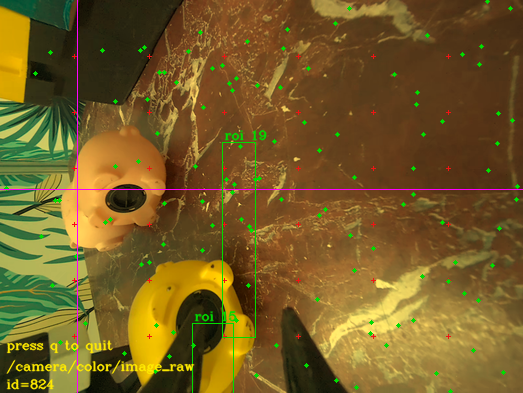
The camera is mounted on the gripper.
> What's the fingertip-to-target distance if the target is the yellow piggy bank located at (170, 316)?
101mm
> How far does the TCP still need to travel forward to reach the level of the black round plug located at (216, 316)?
55mm
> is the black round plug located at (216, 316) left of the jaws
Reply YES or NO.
YES
